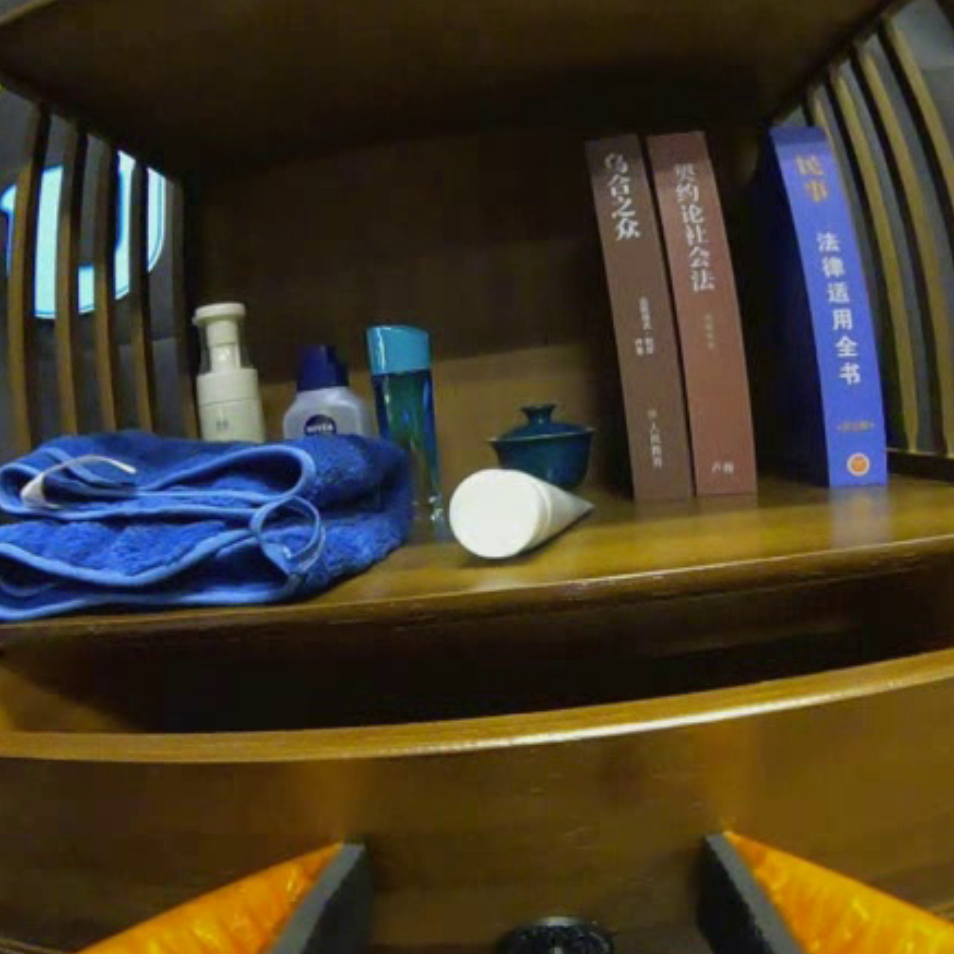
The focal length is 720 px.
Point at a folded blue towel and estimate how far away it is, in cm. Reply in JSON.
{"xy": [186, 520], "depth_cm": 25.3}
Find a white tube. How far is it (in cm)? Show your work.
Location: (514, 511)
Edges: (452, 493), (554, 538)
Size in the image = sqrt((554 - 452)**2 + (538 - 493)**2) = 111 px
Actual size ~ 4.4 cm
Distance from the camera = focal length * actual size / size in the image = 720 * 4.4 / 111 = 28.5 cm
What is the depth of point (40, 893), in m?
0.143
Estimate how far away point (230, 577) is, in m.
0.251
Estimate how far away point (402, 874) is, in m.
0.141
